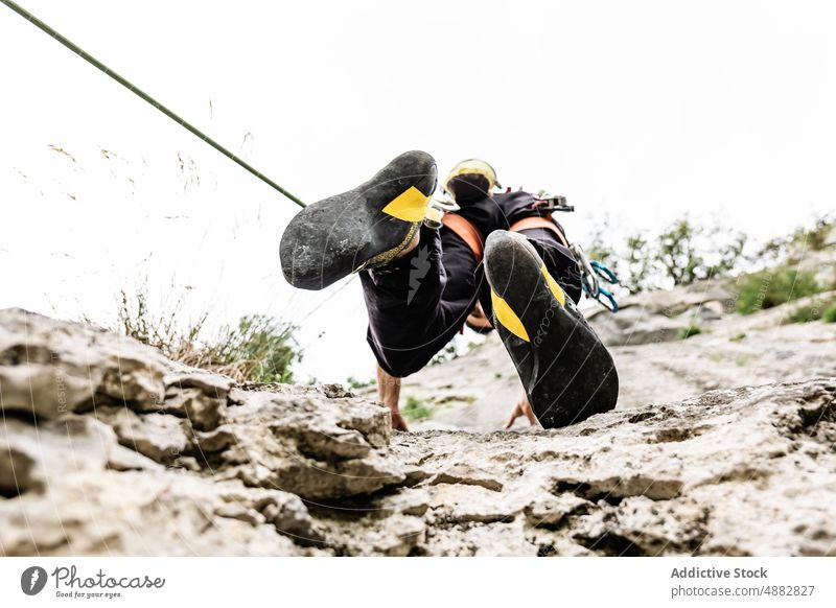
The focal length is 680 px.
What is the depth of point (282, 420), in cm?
64.7
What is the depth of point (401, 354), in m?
1.114
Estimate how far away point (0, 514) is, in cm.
49.4
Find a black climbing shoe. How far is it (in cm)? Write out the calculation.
Position in the image: (546, 334)
Edges: (493, 232), (587, 416)
Size in pixels = sqrt((587 - 493)**2 + (416 - 232)**2) = 207 px
True size ~ 28.3 cm
Distance from the camera = focal length * true size / size in pixels = 680 * 28.3 / 207 = 93.0 cm
